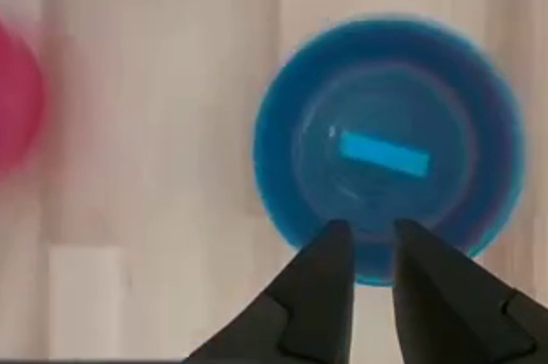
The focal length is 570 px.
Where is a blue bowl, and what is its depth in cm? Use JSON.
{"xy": [386, 149], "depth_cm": 29.4}
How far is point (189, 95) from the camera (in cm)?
32.1
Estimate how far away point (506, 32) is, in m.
0.316
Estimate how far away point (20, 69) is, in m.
0.321
